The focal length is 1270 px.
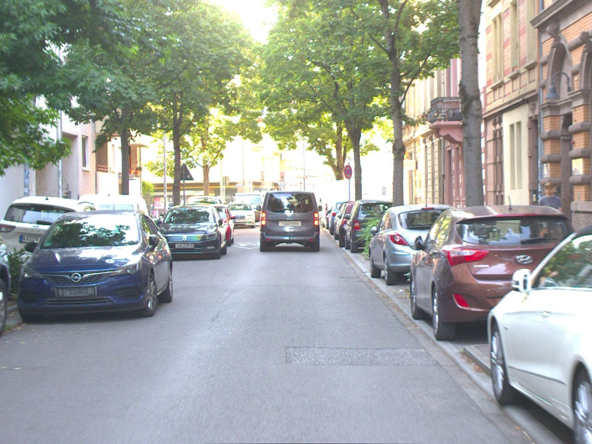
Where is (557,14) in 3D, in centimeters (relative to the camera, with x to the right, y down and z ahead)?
(630, -498, 3055)

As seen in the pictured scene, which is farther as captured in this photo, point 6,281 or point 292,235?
point 292,235

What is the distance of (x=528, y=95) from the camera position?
1417 inches

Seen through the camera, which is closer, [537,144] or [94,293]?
[94,293]

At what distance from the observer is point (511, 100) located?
39347 millimetres

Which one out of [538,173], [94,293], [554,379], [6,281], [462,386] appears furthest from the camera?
[538,173]

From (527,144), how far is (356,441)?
96.1 feet

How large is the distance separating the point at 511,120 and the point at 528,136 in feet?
9.21

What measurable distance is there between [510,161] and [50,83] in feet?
81.1

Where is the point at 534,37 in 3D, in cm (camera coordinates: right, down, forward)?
(660, -507, 3497)

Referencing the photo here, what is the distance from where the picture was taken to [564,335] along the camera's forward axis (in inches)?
293

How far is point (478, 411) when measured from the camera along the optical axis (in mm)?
9360

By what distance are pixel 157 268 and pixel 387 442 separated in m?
9.26

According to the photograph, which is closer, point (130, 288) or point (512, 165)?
point (130, 288)

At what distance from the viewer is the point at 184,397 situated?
10205mm

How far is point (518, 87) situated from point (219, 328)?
24.2 m

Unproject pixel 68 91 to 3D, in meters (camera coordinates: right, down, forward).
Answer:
(-3.07, -1.74, 17.13)

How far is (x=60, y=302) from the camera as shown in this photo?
16638 millimetres

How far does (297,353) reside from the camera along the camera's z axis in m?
12.9

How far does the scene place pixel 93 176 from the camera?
2003 inches

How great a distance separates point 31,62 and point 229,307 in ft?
14.7

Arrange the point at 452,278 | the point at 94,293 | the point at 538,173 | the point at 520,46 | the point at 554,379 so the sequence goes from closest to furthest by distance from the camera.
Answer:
the point at 554,379 → the point at 452,278 → the point at 94,293 → the point at 538,173 → the point at 520,46

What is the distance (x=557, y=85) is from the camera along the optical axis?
31.8 m
